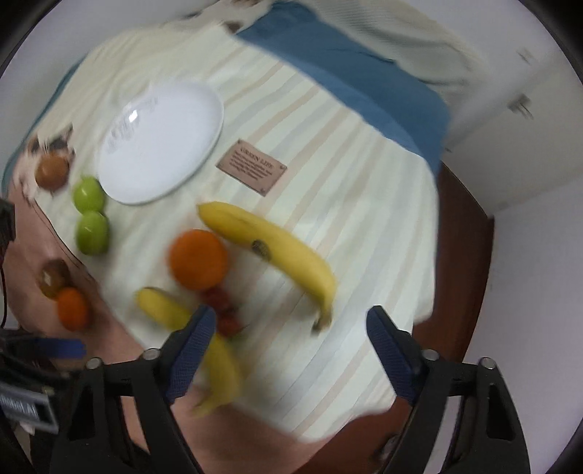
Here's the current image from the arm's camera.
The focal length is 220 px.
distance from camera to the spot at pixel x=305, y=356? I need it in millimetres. 198 millimetres
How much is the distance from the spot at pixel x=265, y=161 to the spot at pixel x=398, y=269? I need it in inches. 7.3 inches
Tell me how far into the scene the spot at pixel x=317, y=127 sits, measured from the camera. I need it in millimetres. 278 millimetres
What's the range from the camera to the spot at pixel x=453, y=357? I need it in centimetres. 114.9 centimetres
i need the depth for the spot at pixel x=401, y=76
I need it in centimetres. 86.9 centimetres
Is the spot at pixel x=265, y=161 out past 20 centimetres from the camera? yes
